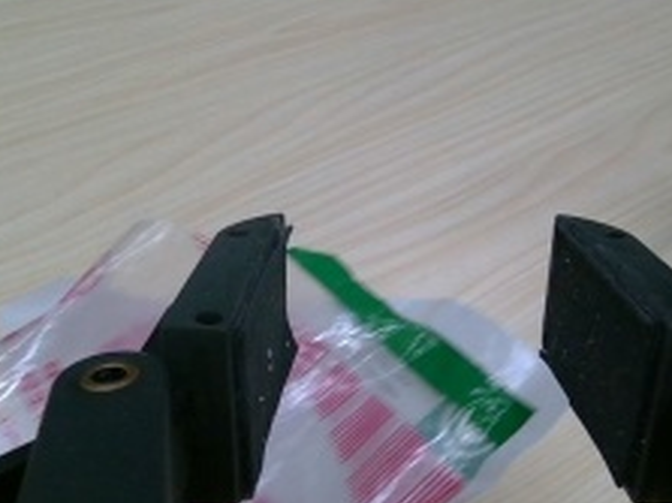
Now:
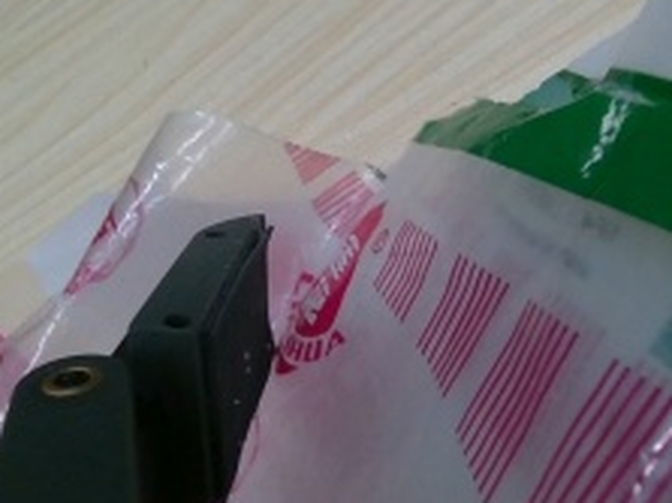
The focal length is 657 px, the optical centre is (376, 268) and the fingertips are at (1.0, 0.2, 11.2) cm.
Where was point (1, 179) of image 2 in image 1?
out of view
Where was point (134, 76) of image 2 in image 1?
[47, 200]
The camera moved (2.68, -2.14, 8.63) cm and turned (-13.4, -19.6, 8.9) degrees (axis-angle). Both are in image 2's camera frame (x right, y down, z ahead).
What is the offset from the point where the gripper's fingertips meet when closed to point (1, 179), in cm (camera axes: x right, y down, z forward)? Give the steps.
In image 1: out of view, so can't triangulate
Depth ≈ 20.4 cm
Right of the camera ≈ -11.8 cm
Down from the camera ≈ -2.8 cm
Offset = (right, down, depth) - fingertips = (-11.8, -2.8, 20.4) - (1.0, 0.2, 11.2) = (-12.8, -3.0, 9.2) cm
Would closing now pinch that exact spot? no
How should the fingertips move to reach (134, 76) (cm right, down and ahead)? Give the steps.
In image 1: (47, 200)
Lens distortion: small
With the camera's turn undone = (47, 200) rotated by (13.4, 19.6, -8.9) degrees = (270, 86)
Parallax in x = 270 - 134 = 136 px
Pixels from centre = 270 - 376 = -106 px
Depth = (focal length · move right - pixels from centre · move ahead) / parallax = (657 · 2.68 - (-106) · 8.63) / 136 = (1760.76 - (-914.78)) / 136 = 2675.54 / 136 = 19.7 cm
Right of the camera = (x - centre x) · depth / focal length = (134 - 376) · 19.7 / 657 = -7.3 cm
Down from the camera = (y - centre y) · depth / focal length = (76 - 268) · 19.7 / 657 = -5.8 cm
Offset = (right, down, depth) - fingertips = (-7.3, -5.8, 19.7) - (1.0, 0.2, 11.2) = (-8.3, -6.0, 8.5) cm
Would closing now pinch that exact spot? no
